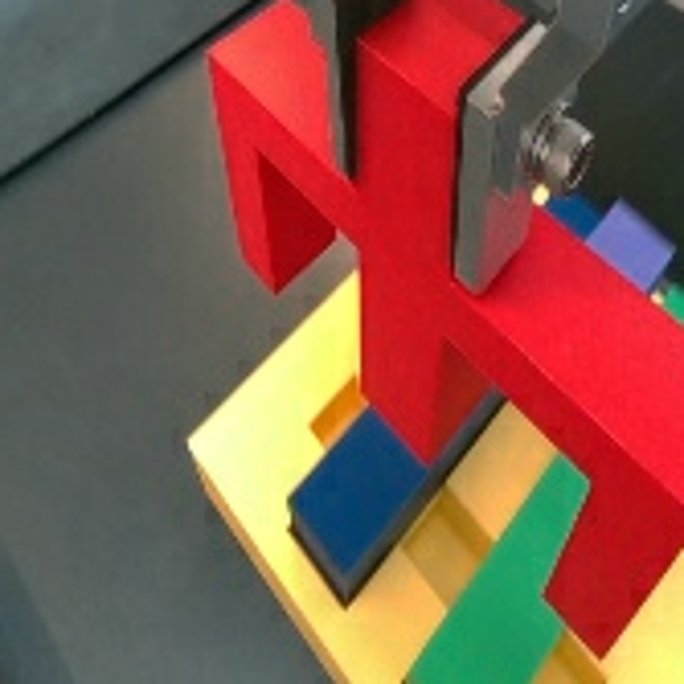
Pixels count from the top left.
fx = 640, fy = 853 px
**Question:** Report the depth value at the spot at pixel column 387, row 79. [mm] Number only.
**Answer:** 134

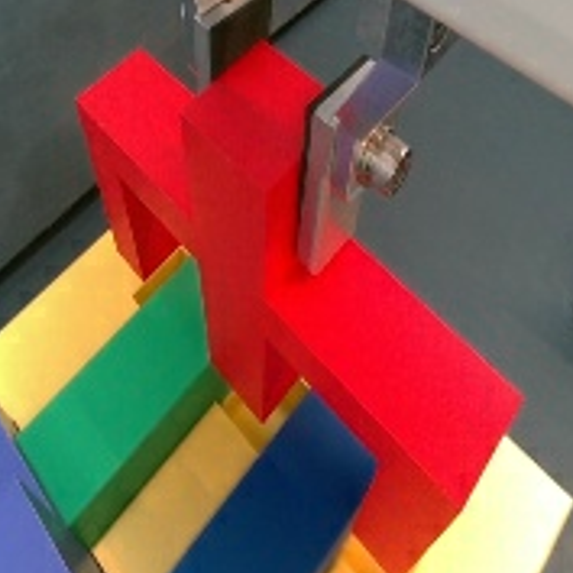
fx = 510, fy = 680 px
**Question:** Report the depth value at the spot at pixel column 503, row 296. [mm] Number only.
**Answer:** 327

